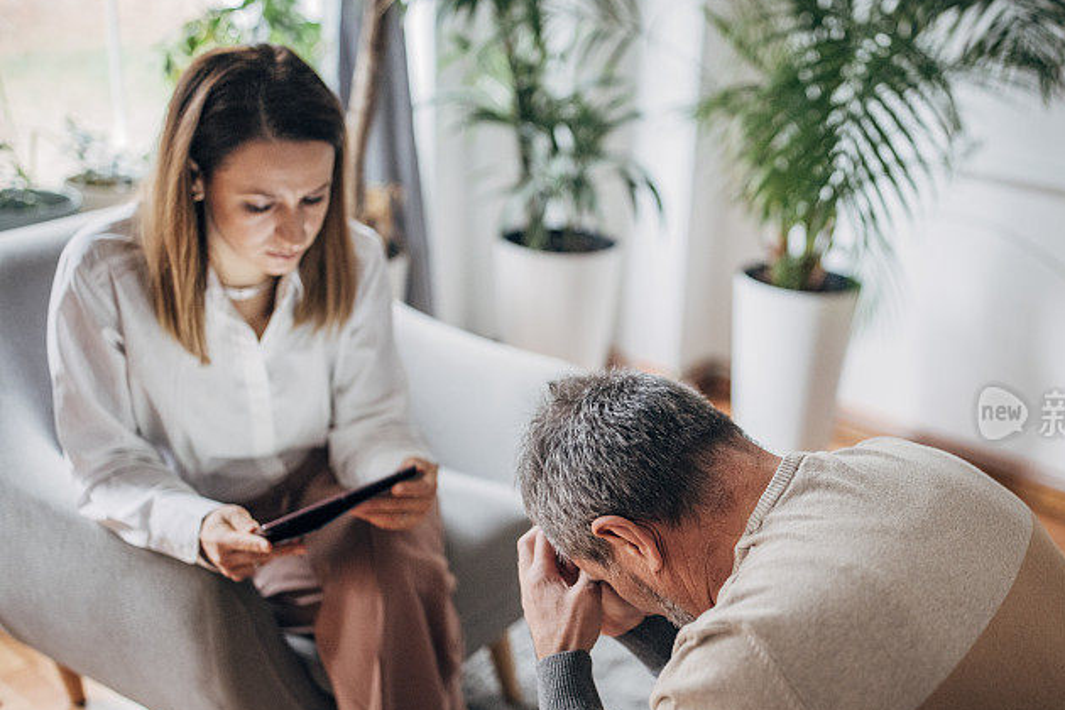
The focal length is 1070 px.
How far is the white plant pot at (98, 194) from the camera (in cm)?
204.7
